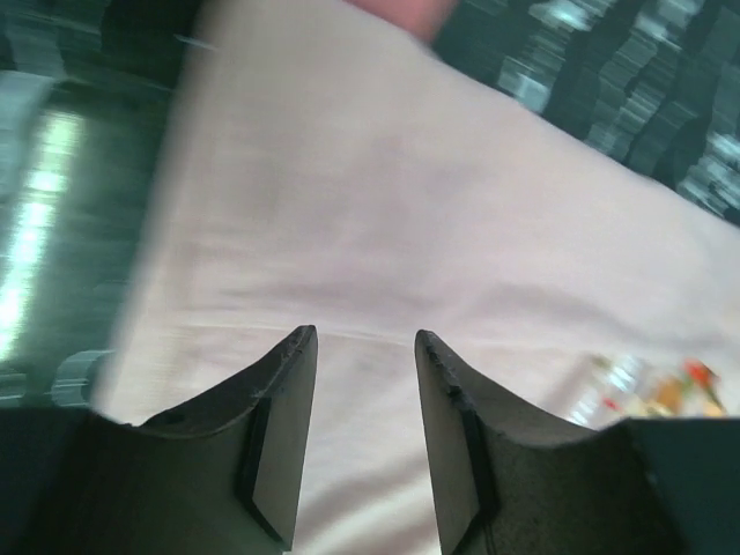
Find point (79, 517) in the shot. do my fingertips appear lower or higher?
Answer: higher
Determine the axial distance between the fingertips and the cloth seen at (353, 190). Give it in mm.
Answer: 79 mm
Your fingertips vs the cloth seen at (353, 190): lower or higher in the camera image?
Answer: lower
